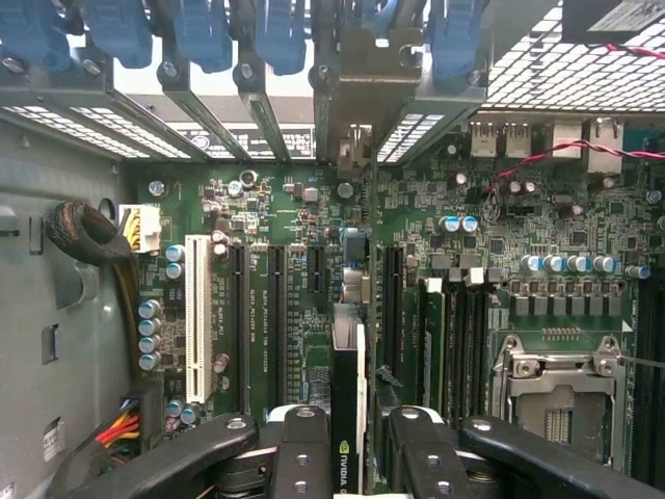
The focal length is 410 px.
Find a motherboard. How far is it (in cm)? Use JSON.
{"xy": [497, 286], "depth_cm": 22.3}
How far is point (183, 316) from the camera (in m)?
0.219
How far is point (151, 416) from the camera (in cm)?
20.3
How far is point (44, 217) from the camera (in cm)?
15.5
